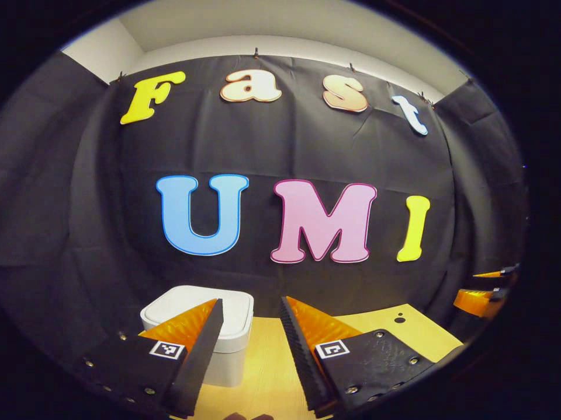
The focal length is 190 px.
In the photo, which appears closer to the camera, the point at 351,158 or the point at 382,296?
the point at 351,158

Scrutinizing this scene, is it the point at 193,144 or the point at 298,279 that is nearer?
the point at 193,144

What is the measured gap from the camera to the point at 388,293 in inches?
26.03

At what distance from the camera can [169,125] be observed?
1.834 ft

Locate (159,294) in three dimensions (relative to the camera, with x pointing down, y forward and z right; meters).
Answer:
(0.445, 0.642, -0.536)

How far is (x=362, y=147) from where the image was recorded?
0.60m

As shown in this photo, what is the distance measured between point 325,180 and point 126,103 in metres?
0.98

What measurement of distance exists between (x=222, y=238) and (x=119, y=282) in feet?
2.01

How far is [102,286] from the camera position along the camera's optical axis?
48.0cm

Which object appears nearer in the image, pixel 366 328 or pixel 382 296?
pixel 366 328

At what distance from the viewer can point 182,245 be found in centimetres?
59.5

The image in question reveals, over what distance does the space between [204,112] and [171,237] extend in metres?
0.55

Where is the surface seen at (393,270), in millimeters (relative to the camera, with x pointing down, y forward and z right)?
(272, 637, 481)

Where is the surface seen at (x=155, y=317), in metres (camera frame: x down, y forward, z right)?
(0.226, 0.231, -0.218)

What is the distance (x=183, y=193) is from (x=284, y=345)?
711 mm

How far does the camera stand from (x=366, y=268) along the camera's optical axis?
634 millimetres

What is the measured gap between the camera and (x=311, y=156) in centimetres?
60.1

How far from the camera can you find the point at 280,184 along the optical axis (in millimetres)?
601

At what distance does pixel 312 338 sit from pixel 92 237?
889 millimetres

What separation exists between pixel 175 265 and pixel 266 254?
0.37m

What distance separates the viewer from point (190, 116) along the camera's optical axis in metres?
0.57
